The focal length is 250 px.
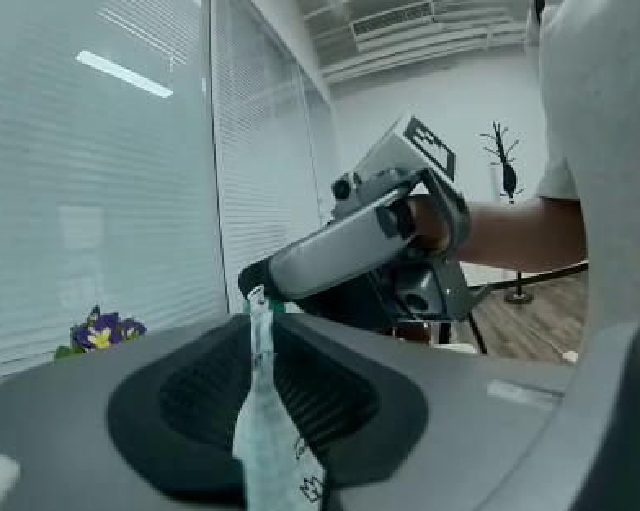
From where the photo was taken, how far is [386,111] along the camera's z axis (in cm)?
259.8

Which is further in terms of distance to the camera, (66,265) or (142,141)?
(142,141)

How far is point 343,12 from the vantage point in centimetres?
191.3

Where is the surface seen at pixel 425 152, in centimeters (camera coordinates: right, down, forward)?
(8.0, -7.1, 16.8)

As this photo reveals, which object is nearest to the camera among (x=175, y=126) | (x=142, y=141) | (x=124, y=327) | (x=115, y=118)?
(x=124, y=327)

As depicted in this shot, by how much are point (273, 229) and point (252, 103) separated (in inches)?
22.55

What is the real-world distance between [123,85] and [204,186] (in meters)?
0.36

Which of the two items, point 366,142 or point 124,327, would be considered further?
point 366,142

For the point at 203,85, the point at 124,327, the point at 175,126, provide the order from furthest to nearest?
the point at 203,85 > the point at 175,126 > the point at 124,327

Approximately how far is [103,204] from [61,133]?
16.7 cm

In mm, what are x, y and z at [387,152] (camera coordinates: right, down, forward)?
(53, -75, 175)

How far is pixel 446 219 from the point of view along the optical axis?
162 mm

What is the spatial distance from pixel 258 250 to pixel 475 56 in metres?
3.55

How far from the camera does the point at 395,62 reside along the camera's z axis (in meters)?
2.17

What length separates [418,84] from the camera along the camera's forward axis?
248.7 cm

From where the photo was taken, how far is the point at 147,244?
47.6cm

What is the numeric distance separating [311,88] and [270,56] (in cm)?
81.9

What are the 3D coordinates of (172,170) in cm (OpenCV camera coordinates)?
(-37.8, -20.8, 53.0)

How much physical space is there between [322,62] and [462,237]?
3156 mm

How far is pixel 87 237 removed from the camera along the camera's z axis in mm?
338

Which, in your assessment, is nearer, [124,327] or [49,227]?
[124,327]

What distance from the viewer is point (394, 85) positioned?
2538mm

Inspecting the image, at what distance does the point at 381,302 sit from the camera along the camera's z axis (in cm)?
19.4
